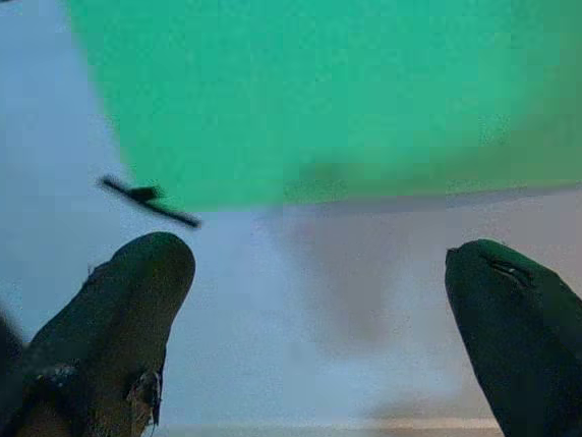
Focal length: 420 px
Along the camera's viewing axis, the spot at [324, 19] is 33.6cm out.
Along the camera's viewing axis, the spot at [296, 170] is 42.3cm out.
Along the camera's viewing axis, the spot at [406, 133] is 39.6cm out.
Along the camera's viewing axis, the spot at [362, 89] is 37.0cm out.
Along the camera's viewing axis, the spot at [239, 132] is 40.0cm out.
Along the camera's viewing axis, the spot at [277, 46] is 35.0cm out.
